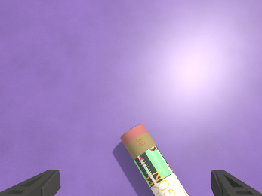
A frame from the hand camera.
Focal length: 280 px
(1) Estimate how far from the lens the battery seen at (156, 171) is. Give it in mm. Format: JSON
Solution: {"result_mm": 197}
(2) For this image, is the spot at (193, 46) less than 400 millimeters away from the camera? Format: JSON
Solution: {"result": true}
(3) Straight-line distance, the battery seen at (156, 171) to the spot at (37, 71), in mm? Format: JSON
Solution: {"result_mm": 129}
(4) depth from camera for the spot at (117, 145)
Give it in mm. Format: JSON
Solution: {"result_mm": 223}
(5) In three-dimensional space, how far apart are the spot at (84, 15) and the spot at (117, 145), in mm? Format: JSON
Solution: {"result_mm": 129}
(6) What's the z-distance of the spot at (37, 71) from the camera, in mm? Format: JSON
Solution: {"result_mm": 241}
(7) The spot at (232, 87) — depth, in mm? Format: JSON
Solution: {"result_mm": 257}
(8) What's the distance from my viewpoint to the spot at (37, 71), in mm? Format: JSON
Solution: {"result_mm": 241}
